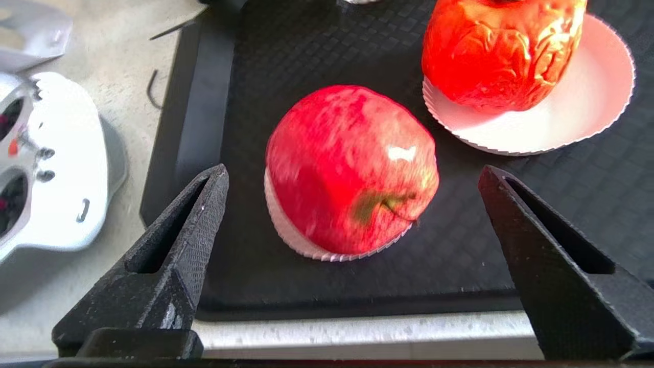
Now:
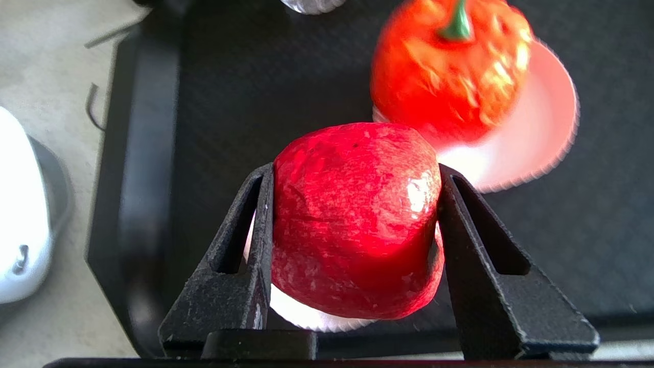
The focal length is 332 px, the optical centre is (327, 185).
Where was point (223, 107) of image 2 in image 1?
[274, 86]
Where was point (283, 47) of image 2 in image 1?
[333, 33]
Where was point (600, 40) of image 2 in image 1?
out of view
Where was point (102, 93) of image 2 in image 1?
[162, 77]
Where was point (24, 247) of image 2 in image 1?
[86, 201]
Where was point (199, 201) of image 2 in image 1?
[246, 169]
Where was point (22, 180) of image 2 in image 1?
[89, 143]
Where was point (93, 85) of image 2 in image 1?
[154, 70]
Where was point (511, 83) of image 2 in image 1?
[567, 41]
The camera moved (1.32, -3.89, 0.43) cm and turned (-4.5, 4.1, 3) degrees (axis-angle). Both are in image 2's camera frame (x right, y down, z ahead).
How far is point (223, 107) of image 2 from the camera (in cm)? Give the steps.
Same point in image 1: (274, 86)
Lens distortion: small
Without the rotation = (274, 86) rotated by (4.5, -4.1, -3) degrees = (241, 59)
Shift in y = 59 − 107 = -48 px
Pixels from centre = 59 − 185 = -126 px
Depth = (focal length × move down − pixels from centre × move ahead) / shift = (332 × (-3.89) − (-126) × 0.43) / (-48) = (-1291.48 − (-54.18)) / (-48) = -1237.3 / (-48) = 25.8 cm
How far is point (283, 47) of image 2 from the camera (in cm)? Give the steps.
Same point in image 1: (333, 33)
Lens distortion: small
Without the rotation = (333, 33) rotated by (4.5, -4.1, -3) degrees = (300, 0)
Shift in y = 0 − 47 = -47 px
Pixels from centre = 0 − 185 = -185 px
Depth = (focal length × move down − pixels from centre × move ahead) / shift = (332 × (-3.89) − (-185) × 0.43) / (-47) = (-1291.48 − (-79.55)) / (-47) = -1211.93 / (-47) = 25.8 cm
